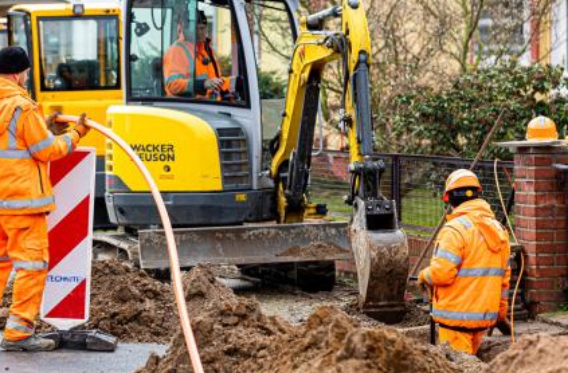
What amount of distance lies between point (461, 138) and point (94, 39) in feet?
14.9

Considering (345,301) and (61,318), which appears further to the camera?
(345,301)

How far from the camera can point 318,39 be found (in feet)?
42.3

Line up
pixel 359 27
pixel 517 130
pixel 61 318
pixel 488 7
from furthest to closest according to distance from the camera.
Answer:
pixel 488 7 > pixel 517 130 > pixel 359 27 > pixel 61 318

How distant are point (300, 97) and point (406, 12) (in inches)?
283

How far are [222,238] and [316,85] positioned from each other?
1.70 m

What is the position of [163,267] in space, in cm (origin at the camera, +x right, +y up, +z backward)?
(-108, -73, -1289)

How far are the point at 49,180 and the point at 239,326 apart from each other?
2.04 meters

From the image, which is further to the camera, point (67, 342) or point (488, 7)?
point (488, 7)

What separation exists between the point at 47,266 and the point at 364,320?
273cm

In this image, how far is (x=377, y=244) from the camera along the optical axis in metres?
11.4

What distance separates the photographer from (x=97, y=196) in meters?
16.1

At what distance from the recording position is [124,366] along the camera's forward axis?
31.6 feet

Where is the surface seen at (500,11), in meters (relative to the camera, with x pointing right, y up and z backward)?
(3.11, 2.53, -20.84)

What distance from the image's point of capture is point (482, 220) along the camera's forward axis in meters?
9.39

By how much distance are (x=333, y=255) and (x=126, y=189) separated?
2.10 metres

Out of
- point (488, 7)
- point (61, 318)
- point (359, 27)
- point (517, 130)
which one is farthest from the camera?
point (488, 7)

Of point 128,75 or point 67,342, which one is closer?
point 67,342

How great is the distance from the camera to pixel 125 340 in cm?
1075

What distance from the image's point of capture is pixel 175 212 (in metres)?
13.5

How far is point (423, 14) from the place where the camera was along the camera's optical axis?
794 inches

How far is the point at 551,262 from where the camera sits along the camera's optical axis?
1173 centimetres

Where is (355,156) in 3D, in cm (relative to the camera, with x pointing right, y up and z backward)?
(61, 26, -1233)
